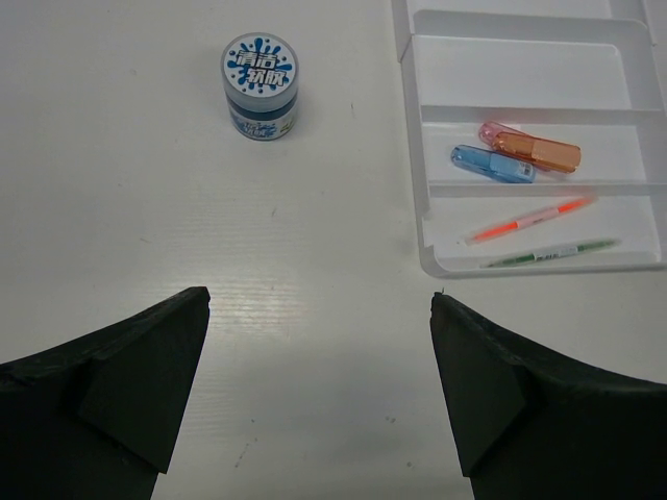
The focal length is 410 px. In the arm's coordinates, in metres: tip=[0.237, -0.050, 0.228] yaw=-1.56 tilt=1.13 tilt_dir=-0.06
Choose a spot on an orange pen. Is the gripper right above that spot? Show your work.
Orange pen: pixel (524, 221)
Where the gripper would land: (293, 330)
Offset right in the picture ≈ 0.223 m
Offset up in the picture ≈ 0.107 m
Picture right, in the arm's axes = (cos(yaw), sin(yaw)) = (cos(-1.56), sin(-1.56)) = (0.011, -1.000)
Picture up, in the arm's axes = (-sin(yaw), cos(yaw)) = (1.000, 0.011)
Move = offset right * picture right + offset up * picture up = 0.223 * (0.011, -1.000) + 0.107 * (1.000, 0.011) = (0.109, -0.222) m
New position = tip + move = (0.237, -0.050) + (0.109, -0.222) = (0.346, -0.272) m
Distance to move = sqrt(0.109^2 + (-0.222)^2) = 0.247 m
Lined up (within 0.02 m)? 0.247 >= 0.02, so no
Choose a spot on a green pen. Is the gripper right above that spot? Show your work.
Green pen: pixel (570, 249)
Where the gripper would land: (293, 330)
Offset right in the picture ≈ 0.272 m
Offset up in the picture ≈ 0.081 m
Picture right, in the arm's axes = (cos(yaw), sin(yaw)) = (cos(-1.56), sin(-1.56)) = (0.011, -1.000)
Picture up, in the arm's axes = (-sin(yaw), cos(yaw)) = (1.000, 0.011)
Move = offset right * picture right + offset up * picture up = 0.272 * (0.011, -1.000) + 0.081 * (1.000, 0.011) = (0.084, -0.271) m
New position = tip + move = (0.237, -0.050) + (0.084, -0.271) = (0.321, -0.321) m
Distance to move = sqrt(0.084^2 + (-0.271)^2) = 0.284 m
Lined up (within 0.02 m)? 0.284 >= 0.02, so no
